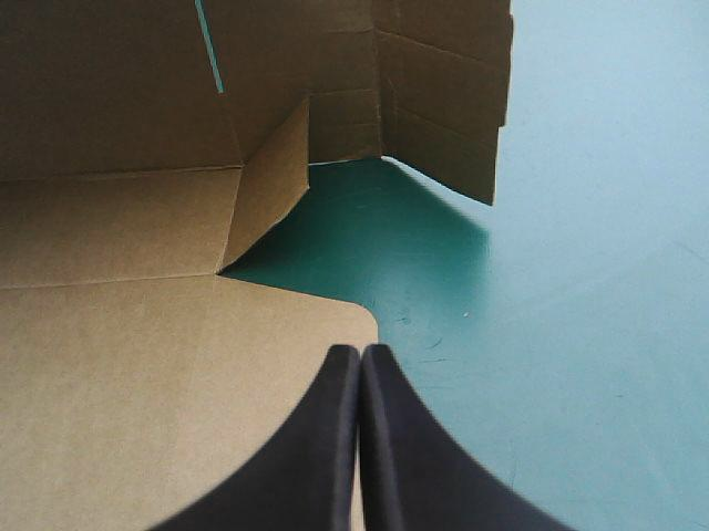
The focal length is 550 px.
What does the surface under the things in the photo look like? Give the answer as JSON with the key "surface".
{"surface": "smooth, flat blue-green surface"}

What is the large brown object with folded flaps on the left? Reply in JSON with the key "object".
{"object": "open cardboard box"}

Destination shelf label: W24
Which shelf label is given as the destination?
The destination shelf label is W24.

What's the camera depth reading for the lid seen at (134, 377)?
11.1 inches.

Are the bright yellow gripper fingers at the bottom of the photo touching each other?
The gripper fingers at the bottom are dark, not bright yellow, and they appear to be touching each other.

